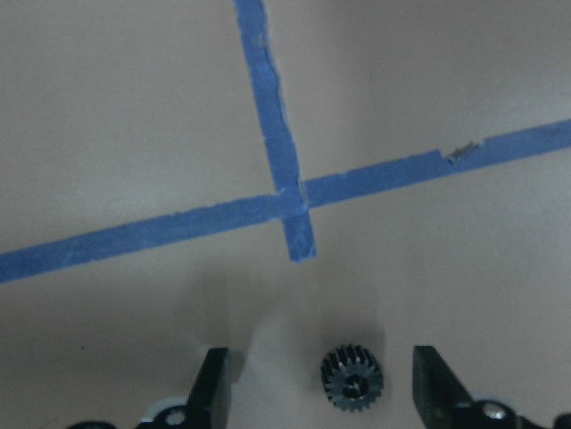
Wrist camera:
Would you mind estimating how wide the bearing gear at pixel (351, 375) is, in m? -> 0.021
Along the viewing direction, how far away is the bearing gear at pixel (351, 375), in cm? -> 15.1
